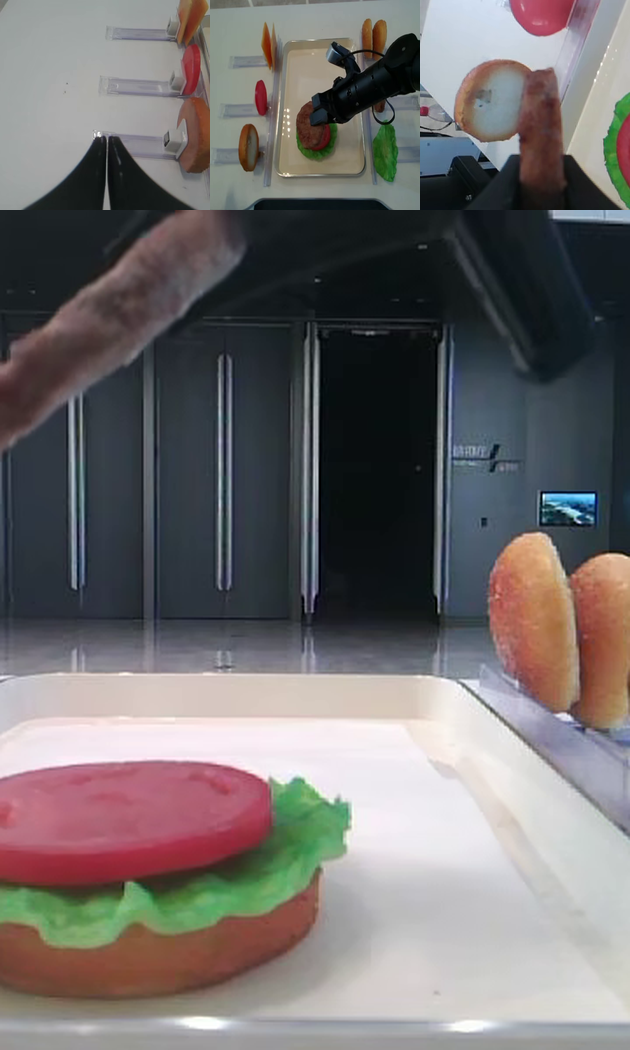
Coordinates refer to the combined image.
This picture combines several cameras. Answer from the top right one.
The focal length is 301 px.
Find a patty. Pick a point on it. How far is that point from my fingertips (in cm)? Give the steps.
Where the fingertips would meet: pixel (540, 174), depth ≈ 12.2 cm
Patty: pixel (541, 128), depth ≈ 9.3 cm
Ahead = object depth − fingertip depth = 9.3 − 12.2 = -2.9 cm
Right of the fingertips ≈ 0.0 cm
Down from the fingertips ≈ -2.0 cm
Distance = √(ahead² + right² + down²) = √((-2.9)² + 0.0² + (-2.0)²) = 3.5 cm
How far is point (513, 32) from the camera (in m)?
0.40
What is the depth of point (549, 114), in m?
0.10
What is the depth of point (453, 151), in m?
1.00
